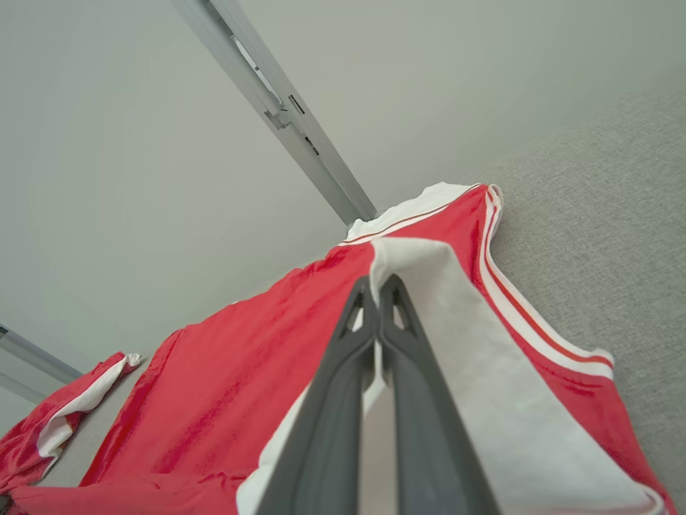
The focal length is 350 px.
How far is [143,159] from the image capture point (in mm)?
683

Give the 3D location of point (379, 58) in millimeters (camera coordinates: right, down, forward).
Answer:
(58, -312, 545)

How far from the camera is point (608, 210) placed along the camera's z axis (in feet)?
0.70

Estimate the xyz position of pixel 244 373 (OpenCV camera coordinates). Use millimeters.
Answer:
(-82, 97, 301)

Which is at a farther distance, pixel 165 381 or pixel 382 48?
pixel 382 48

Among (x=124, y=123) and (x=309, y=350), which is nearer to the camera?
(x=309, y=350)

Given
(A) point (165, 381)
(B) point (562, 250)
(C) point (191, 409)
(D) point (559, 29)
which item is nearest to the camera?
(B) point (562, 250)

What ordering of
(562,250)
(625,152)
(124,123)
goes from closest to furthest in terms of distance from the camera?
(562,250) → (625,152) → (124,123)

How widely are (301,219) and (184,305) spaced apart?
16.25 inches

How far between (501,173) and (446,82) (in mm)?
308

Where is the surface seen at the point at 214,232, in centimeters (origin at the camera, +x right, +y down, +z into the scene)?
(-27.6, -5.4, 77.6)

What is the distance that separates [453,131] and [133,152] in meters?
0.59

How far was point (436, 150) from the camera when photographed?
62.5 cm

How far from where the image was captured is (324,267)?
0.37 meters

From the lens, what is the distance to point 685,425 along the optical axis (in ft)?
0.40

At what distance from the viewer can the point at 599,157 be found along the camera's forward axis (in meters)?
0.26

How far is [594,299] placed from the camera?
17.7 centimetres

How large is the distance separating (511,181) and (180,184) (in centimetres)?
62.5

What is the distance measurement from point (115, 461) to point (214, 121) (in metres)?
0.52

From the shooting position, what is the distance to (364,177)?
67.0 centimetres

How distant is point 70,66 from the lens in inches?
23.27

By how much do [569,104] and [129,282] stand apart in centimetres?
99.9

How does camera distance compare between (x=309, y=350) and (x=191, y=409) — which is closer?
(x=309, y=350)
